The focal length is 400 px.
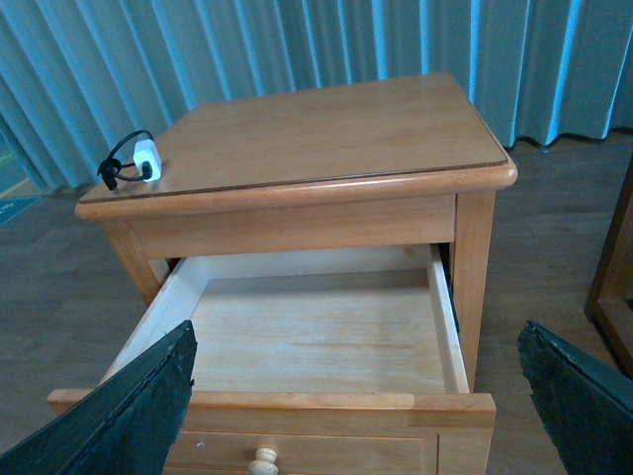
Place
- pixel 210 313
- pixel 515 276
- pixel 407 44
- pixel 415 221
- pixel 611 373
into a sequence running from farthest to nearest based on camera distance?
1. pixel 407 44
2. pixel 515 276
3. pixel 210 313
4. pixel 415 221
5. pixel 611 373

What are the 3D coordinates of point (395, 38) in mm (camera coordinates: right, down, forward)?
(242, -636, 1218)

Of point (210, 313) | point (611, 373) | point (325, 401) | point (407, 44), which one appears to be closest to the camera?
point (611, 373)

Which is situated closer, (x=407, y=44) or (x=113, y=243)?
(x=113, y=243)

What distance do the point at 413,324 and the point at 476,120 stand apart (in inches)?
10.04

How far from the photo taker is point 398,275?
541mm

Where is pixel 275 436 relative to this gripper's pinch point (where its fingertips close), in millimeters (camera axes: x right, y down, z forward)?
(-42, 139, 224)

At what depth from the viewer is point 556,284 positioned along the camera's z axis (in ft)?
2.841

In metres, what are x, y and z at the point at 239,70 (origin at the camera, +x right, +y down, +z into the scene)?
(-0.264, -0.586, 1.337)

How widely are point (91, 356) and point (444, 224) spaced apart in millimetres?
901

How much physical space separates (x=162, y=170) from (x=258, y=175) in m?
0.147

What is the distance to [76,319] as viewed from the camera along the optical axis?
1.057 meters

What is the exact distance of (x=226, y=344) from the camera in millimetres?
492

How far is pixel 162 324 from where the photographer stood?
47.3 cm

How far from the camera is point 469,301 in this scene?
0.471 metres

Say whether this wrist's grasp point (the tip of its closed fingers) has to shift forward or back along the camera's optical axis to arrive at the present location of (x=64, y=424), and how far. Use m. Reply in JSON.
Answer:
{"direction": "back", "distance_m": 0.036}

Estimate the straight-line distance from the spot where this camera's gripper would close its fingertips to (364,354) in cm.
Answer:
36.4

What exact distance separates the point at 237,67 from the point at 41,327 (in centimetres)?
99.2

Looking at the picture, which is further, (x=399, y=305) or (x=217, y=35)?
(x=217, y=35)

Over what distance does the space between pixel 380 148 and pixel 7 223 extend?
182.5cm

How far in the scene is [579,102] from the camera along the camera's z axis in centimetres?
126.7

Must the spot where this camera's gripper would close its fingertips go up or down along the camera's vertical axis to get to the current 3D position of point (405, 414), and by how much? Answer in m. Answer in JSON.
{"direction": "down", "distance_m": 0.102}

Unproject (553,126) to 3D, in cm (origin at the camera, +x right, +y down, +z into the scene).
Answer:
(79.6, -39.2, 131.5)

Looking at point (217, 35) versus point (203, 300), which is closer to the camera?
point (203, 300)

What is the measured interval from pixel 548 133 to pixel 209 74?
1.180 metres

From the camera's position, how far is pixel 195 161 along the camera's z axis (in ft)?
1.658

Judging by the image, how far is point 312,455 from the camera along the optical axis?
1.104 ft
